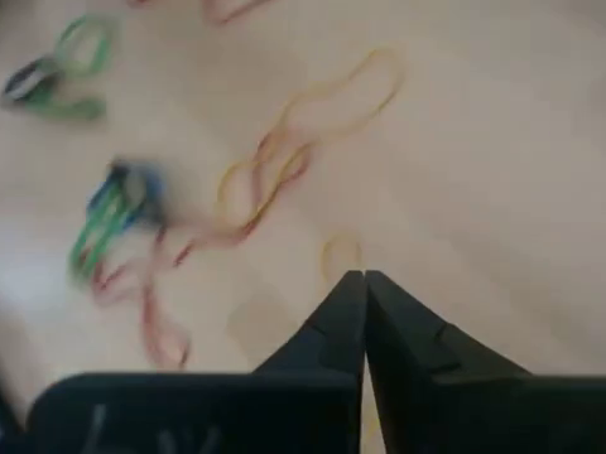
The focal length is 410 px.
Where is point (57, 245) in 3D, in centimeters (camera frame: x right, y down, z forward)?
(-20.4, 1.5, 35.1)

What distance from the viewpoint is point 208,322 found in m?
0.285

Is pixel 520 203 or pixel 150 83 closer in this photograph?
pixel 520 203

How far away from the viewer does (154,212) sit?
0.311 meters

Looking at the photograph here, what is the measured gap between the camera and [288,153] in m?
0.275

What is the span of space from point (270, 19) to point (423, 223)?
0.596ft

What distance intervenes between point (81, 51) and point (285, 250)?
266mm

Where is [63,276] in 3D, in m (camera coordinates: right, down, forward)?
(-0.194, 0.041, 0.344)

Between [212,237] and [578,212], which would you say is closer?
[578,212]

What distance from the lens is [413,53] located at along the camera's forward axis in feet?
0.813

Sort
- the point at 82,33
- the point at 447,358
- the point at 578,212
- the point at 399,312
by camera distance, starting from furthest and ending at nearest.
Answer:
1. the point at 82,33
2. the point at 578,212
3. the point at 399,312
4. the point at 447,358

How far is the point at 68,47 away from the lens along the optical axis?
14.63 inches

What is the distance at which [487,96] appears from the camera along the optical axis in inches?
8.97

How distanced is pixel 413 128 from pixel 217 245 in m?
0.151

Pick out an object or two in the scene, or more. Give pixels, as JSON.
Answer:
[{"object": "yellow-orange band", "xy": [302, 133]}]

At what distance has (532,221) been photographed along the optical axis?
0.212 metres

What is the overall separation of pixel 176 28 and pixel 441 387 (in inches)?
13.49

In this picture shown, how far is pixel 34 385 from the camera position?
1.131 feet
